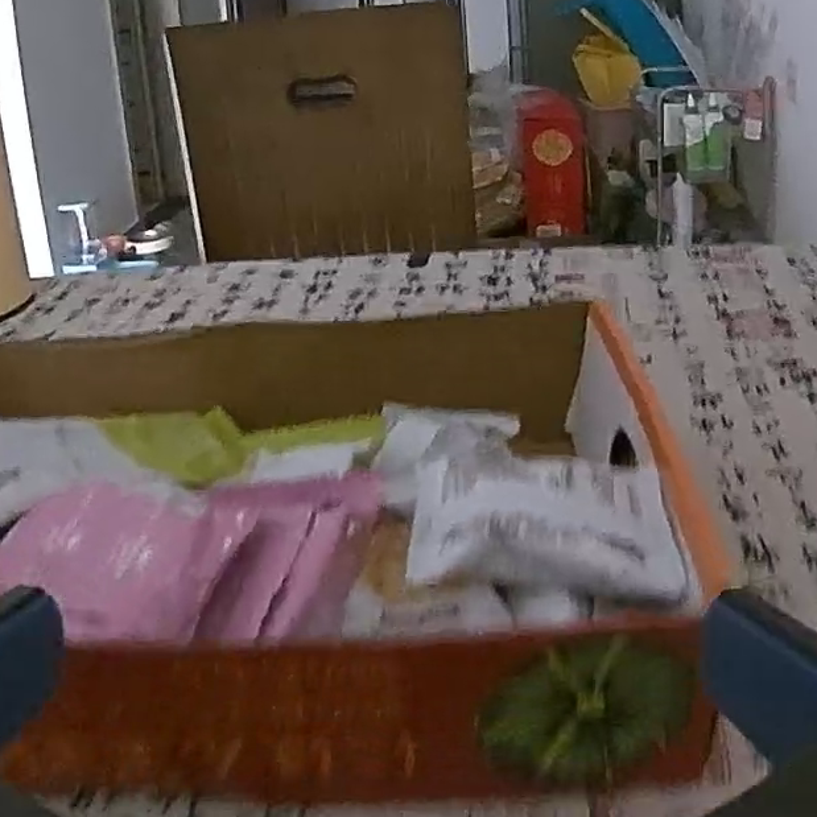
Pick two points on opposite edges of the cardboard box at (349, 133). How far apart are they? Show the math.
Actual span ~ 37.3 cm
Endpoints: (185, 147), (468, 124)
Span in pixels = sqrt((468 - 185)**2 + (147 - 124)**2) = 284 px
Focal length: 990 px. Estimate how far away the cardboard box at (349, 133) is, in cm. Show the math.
Distance from the camera = focal length * actual span / span in pixels = 990 * 37.3 / 284 = 130.0 cm
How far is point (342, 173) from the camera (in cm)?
127.2
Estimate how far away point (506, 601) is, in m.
0.280
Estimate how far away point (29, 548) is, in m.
0.297
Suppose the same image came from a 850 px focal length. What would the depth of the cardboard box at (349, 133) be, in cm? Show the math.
Distance from the camera = focal length * actual span / span in pixels = 850 * 37.3 / 284 = 111.6 cm
